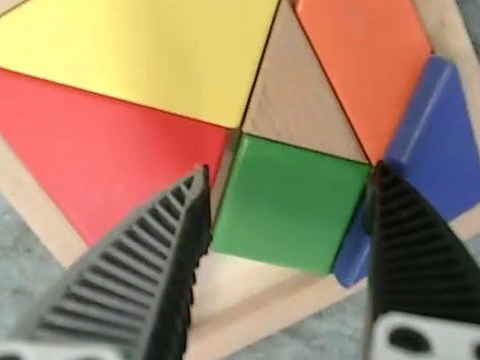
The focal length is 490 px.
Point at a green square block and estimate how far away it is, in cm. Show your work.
Position in the image: (290, 216)
Opposite edges: (226, 191), (349, 222)
Span in the image = √((349 - 226)² + (222 - 191)²) = 127 px
True span ≈ 3.2 cm
Depth = focal length · true span / span in the image = 490 · 3.2 / 127 = 12.3 cm
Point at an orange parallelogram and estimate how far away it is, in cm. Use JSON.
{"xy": [358, 15], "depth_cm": 10.9}
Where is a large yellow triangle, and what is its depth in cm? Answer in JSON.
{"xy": [149, 15], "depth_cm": 10.8}
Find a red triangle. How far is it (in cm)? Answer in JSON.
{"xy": [78, 141], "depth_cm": 11.8}
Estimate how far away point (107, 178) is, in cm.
12.2
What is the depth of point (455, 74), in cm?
11.2
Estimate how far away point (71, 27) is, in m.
0.108
